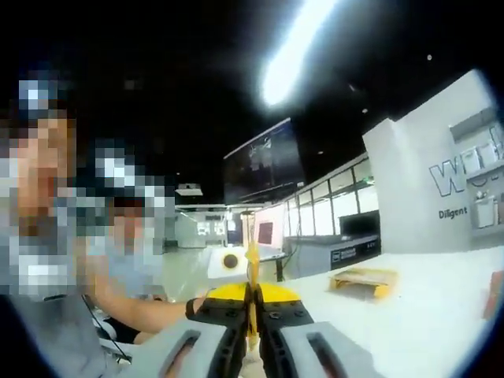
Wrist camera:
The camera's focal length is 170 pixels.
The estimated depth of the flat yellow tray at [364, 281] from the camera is 0.40 metres.
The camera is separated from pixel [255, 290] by 0.10 metres.
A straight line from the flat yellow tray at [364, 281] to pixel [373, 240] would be 2.57 metres long.
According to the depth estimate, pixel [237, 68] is 1.51 metres from the camera.
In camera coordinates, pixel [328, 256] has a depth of 2.07 metres.
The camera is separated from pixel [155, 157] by 3.02 metres.
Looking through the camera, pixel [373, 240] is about 2.28 metres away.
